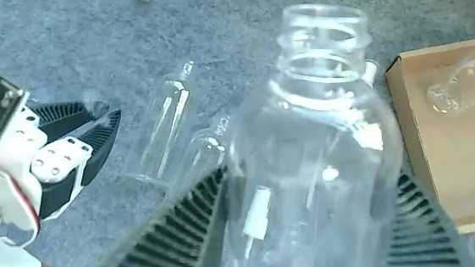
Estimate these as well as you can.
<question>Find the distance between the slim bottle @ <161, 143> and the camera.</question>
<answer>~34.3 cm.</answer>
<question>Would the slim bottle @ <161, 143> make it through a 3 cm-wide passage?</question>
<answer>No.</answer>
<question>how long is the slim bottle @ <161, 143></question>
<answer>~11.7 cm.</answer>
